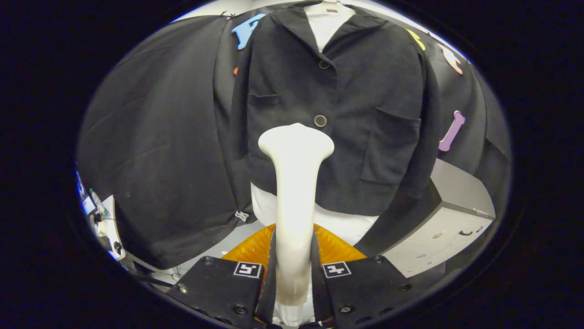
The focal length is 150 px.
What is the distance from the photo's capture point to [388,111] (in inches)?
7.55

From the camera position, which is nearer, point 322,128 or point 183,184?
point 322,128

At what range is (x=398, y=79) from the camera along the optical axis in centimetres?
15.8

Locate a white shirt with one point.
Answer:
[326, 25]

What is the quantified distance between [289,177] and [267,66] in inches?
10.64

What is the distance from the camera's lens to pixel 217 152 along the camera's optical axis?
0.93m

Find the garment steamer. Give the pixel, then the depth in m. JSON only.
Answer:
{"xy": [295, 182], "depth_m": 0.132}

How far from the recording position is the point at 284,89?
0.24 metres

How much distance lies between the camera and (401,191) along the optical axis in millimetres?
275

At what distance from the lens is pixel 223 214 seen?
1191mm

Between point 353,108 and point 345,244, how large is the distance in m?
0.23

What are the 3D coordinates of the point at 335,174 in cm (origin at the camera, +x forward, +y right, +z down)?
(27.0, 7.4, 1.7)

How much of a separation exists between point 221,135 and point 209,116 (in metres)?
0.18

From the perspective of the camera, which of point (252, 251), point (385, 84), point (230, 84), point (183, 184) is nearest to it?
point (252, 251)

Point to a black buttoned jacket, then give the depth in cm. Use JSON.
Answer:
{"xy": [346, 114], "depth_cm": 22.3}

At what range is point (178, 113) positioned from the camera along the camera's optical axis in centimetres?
55.3

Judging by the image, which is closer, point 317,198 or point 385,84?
point 385,84

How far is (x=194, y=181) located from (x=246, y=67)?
2.987ft

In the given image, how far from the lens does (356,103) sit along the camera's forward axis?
0.21m

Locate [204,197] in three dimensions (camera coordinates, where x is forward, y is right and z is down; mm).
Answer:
(957, -715, 273)
